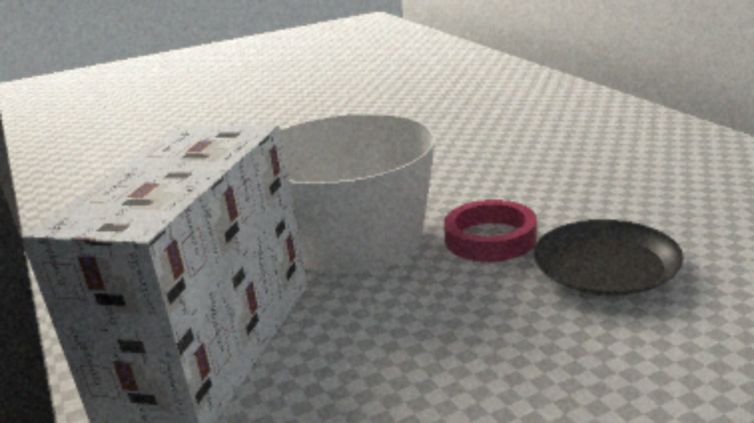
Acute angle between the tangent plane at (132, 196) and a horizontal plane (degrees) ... 0
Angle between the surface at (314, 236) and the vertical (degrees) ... 12
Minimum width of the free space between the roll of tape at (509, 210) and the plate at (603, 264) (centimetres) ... 1.2
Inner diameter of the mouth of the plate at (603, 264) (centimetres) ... 14.0
